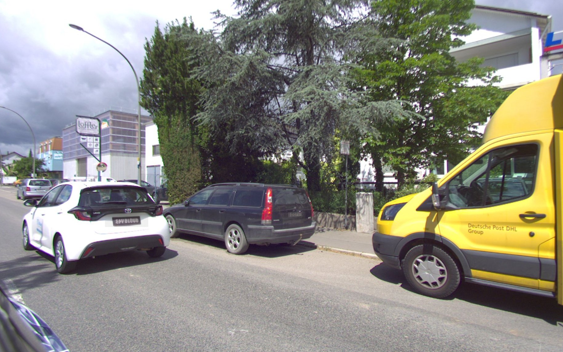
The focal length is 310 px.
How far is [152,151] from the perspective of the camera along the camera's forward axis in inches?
1667

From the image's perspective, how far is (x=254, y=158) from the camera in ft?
51.1

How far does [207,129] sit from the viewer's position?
12.6 m

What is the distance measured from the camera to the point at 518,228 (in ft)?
11.4

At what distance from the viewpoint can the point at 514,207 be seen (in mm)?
3500

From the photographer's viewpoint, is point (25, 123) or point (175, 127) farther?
point (25, 123)

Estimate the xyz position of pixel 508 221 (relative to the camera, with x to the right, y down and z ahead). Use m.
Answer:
(2.61, 0.51, 3.55)

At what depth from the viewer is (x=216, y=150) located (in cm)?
1422

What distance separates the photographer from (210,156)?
1375 cm

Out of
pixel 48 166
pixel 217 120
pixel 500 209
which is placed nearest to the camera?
pixel 500 209

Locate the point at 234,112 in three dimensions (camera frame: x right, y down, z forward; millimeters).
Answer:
(-1573, -2049, 10101)

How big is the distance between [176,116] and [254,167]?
14.8 feet

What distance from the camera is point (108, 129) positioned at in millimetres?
48881

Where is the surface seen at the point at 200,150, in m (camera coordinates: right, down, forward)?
(-3.56, -1.10, 13.34)

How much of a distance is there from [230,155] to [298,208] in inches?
351

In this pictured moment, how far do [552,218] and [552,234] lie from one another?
0.53 feet

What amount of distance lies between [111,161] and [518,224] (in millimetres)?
54607

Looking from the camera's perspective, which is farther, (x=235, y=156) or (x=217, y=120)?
(x=235, y=156)

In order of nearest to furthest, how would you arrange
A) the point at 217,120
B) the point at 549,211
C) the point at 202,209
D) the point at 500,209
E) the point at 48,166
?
the point at 549,211 → the point at 500,209 → the point at 202,209 → the point at 217,120 → the point at 48,166

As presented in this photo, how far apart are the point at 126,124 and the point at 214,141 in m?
49.6

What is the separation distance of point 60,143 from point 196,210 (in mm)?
84975

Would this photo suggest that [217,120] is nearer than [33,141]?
Yes

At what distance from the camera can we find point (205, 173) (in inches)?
546
